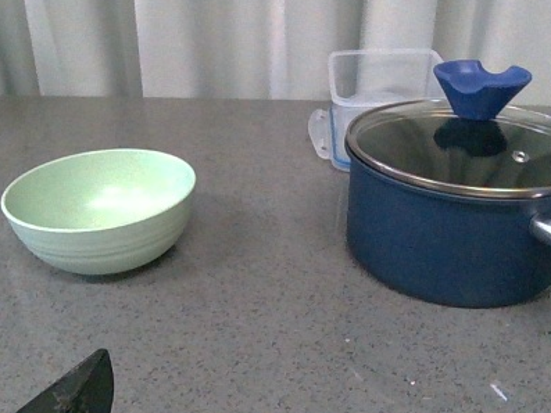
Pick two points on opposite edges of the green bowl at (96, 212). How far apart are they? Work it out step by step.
Actual span ≈ 12.3 cm
Opposite edges: (3, 211), (189, 211)
Span in pixels = 189 − 3 = 186 px
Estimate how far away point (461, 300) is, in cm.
36.2
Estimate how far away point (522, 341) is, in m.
0.337
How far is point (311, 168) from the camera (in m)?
0.564
